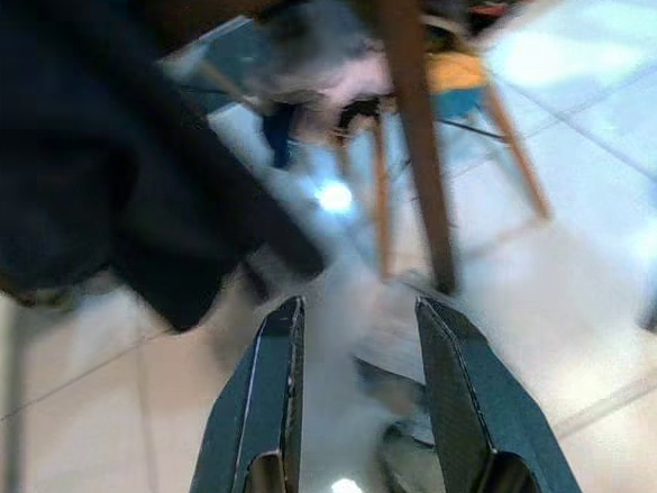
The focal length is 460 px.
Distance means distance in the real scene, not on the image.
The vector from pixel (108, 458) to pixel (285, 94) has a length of 74.1 cm.
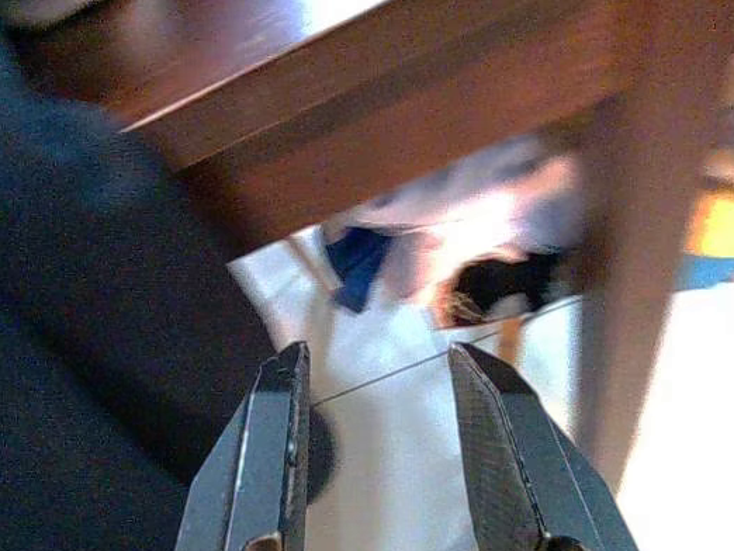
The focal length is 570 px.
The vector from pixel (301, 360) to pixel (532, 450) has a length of 4.5 cm.
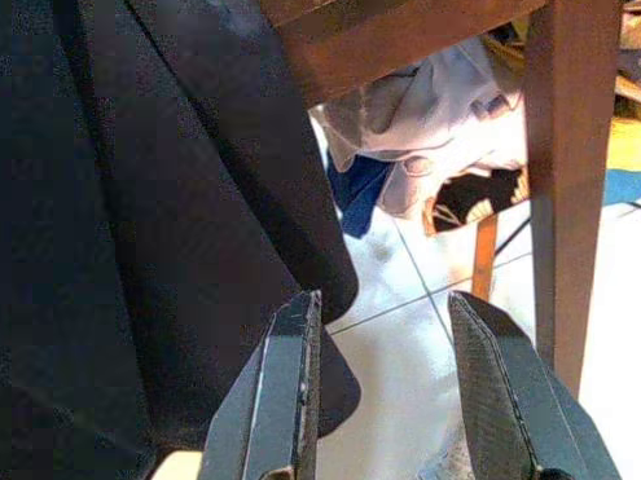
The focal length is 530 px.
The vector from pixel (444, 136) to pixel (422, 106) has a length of 4.2 cm.
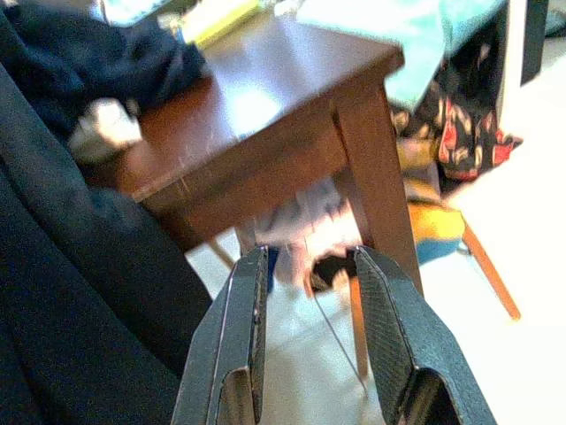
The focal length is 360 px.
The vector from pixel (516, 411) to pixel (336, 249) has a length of 47.1 cm.
